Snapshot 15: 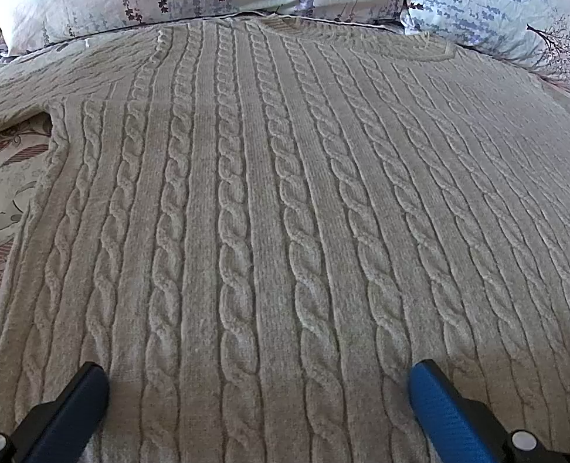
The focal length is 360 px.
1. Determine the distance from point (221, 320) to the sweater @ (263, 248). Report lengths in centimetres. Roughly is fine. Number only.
3
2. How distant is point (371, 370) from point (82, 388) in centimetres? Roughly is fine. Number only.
9
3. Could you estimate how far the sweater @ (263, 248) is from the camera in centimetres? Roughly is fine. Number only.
14
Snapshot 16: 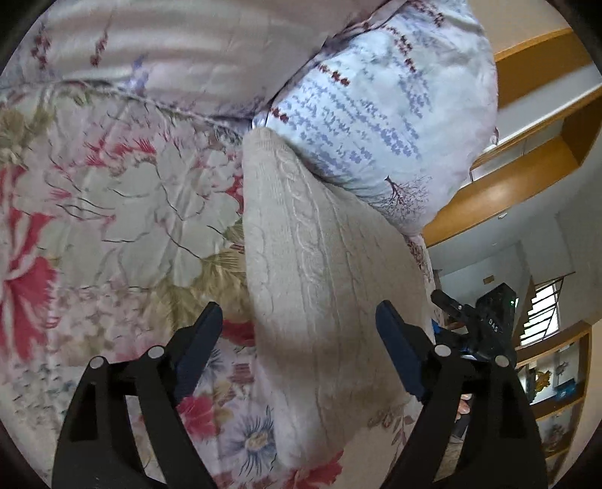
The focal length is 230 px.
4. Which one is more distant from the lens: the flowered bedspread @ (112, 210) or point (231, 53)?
point (231, 53)
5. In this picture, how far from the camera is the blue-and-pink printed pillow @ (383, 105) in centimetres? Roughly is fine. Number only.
20
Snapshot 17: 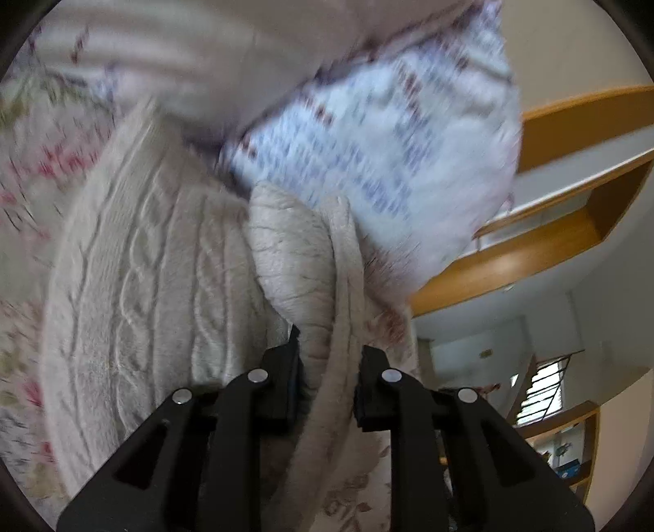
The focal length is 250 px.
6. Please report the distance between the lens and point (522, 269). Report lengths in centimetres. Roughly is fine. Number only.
125
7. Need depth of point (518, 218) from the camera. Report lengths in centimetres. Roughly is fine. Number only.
59
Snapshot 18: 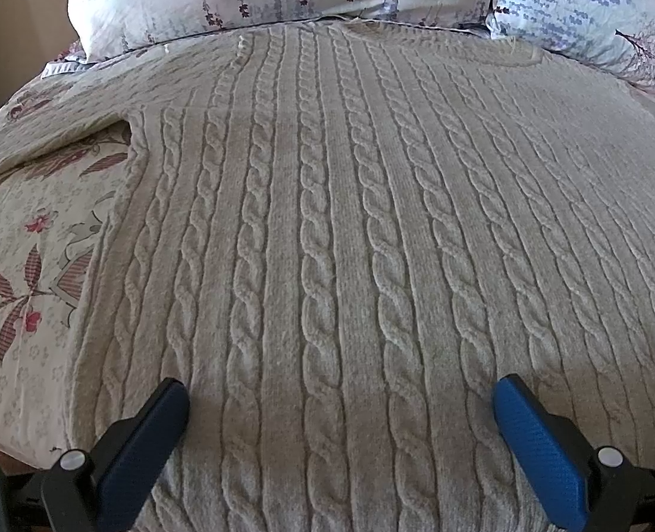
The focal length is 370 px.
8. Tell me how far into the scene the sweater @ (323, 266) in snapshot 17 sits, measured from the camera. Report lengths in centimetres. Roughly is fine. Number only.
12
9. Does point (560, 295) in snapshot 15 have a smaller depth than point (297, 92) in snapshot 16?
yes
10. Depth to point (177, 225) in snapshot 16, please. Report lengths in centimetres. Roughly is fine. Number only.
13
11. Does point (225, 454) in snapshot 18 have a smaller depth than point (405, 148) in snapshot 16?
yes
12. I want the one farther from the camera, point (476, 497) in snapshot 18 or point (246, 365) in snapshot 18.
point (246, 365) in snapshot 18
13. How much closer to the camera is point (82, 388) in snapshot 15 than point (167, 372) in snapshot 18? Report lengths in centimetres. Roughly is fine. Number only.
3
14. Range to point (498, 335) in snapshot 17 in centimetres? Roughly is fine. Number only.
358
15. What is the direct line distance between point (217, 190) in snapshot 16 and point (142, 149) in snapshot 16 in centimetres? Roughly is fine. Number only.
7
